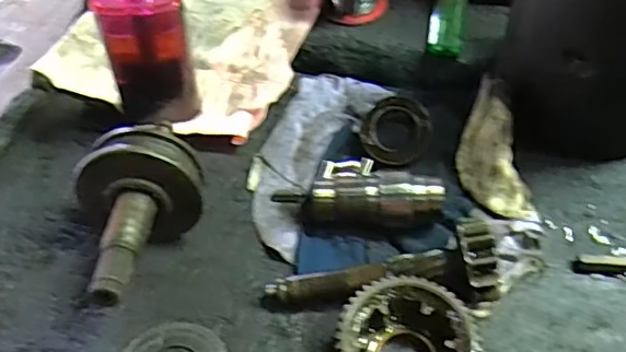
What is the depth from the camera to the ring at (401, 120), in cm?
35.1
